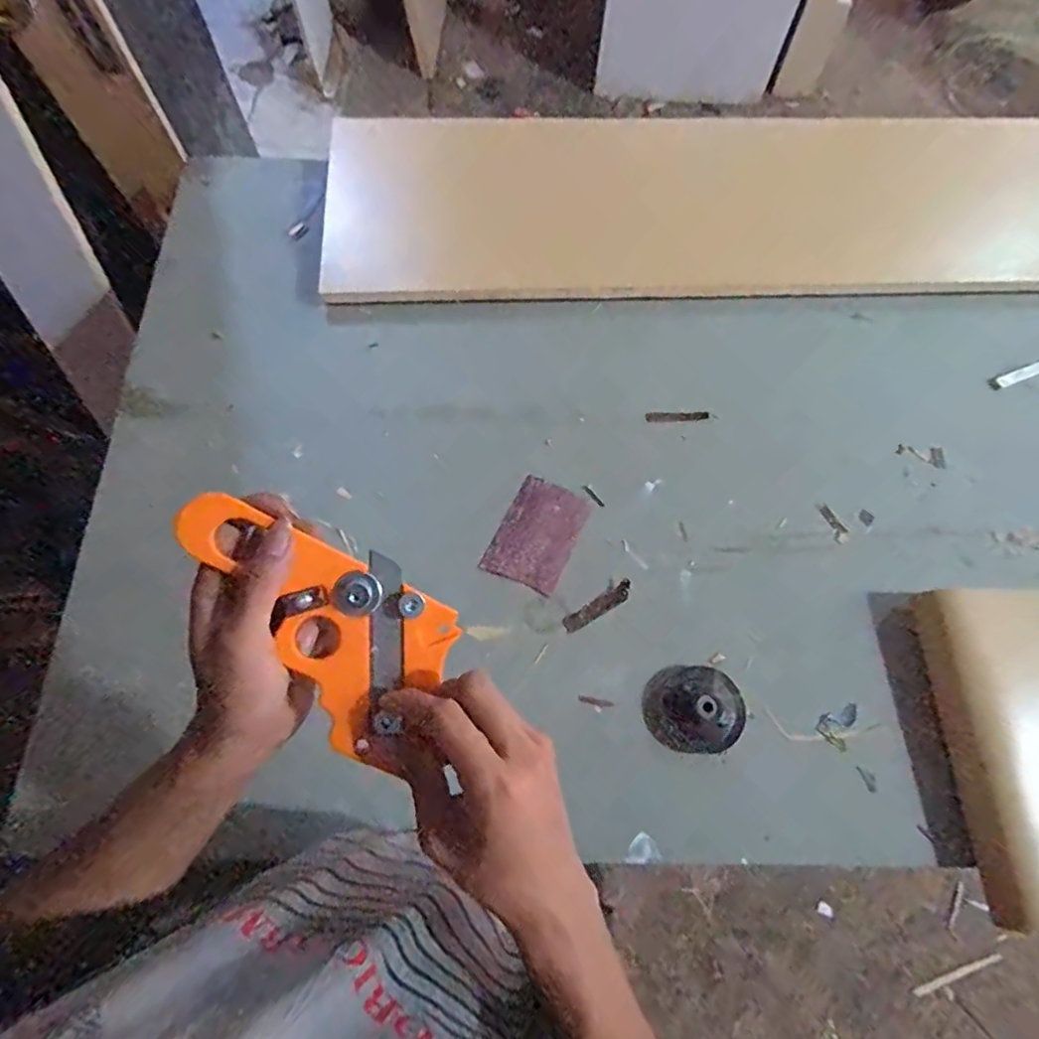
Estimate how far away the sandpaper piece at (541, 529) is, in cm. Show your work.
Endpoints: (558, 485), (513, 581)
Physical span ≈ 12.0 cm
Span in pixels = sqrt((558 - 513)^2 + (581 - 485)^2) = 106 px
Focal length ≈ 600 px
Distance = focal length * physical span / span in pixels = 600 * 12.0 / 106 = 67.9 cm
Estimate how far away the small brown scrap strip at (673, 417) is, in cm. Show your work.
Endpoints: (644, 417), (710, 416)
Physical span ≈ 8.0 cm
Span in pixels = sqrt((710 - 644)^2 + (417 - 416)^2) = 66 px
Distance = focal length * physical span / span in pixels = 600 * 8.0 / 66 = 72.7 cm
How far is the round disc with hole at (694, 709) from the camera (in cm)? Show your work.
Endpoints: (641, 709), (746, 709)
Physical span ≈ 10.6 cm
Span in pixels = 746 - 641 = 105 px
Distance = focal length * physical span / span in pixels = 600 * 10.6 / 105 = 60.6 cm
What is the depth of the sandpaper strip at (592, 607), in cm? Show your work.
Endpoints: (564, 628), (631, 584)
Physical span ≈ 8.7 cm
Span in pixels = sqrt((631 - 564)^2 + (628 - 584)^2) = 80 px
Distance = focal length * physical span / span in pixels = 600 * 8.7 / 80 = 65.2 cm
